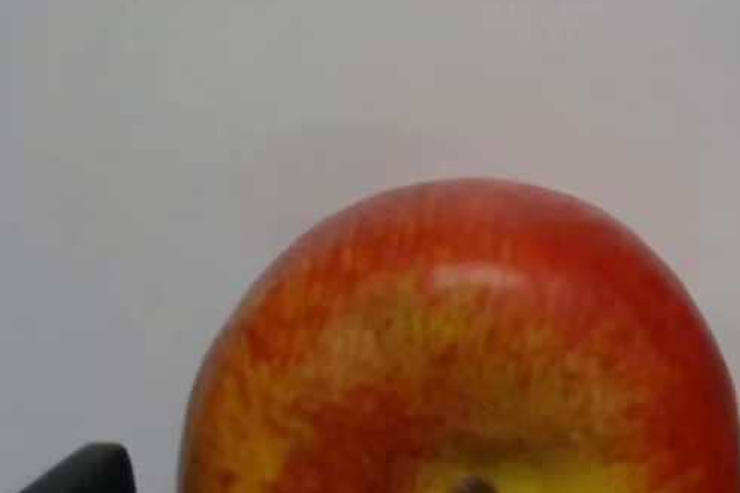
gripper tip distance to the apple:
1.9 cm
